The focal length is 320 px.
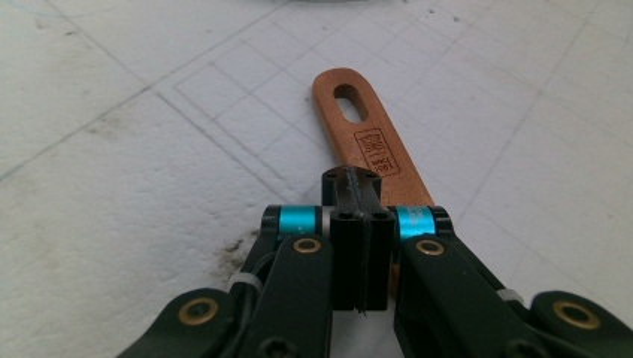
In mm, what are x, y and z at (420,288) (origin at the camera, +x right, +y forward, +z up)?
(20, 61, -21)

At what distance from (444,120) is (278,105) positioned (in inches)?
2.76

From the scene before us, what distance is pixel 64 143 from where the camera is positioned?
112 millimetres

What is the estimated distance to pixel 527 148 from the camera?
5.31 inches

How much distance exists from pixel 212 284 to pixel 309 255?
0.143ft

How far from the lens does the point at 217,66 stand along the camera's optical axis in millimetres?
138

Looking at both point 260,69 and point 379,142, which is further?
point 260,69

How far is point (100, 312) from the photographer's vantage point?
88 millimetres

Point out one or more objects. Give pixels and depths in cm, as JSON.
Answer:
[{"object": "handle", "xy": [366, 140], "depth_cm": 11.1}]

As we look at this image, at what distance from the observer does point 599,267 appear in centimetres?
11.2

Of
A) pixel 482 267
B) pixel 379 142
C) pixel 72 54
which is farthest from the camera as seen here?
pixel 72 54

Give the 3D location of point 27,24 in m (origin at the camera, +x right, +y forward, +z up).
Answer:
(-0.123, 0.138, 0.066)

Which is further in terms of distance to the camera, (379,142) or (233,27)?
(233,27)

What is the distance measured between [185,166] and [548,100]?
0.163 meters

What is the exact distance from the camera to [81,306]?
0.088 metres

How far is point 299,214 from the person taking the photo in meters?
0.082

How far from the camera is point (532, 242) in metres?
0.114

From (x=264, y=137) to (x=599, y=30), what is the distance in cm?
20.3
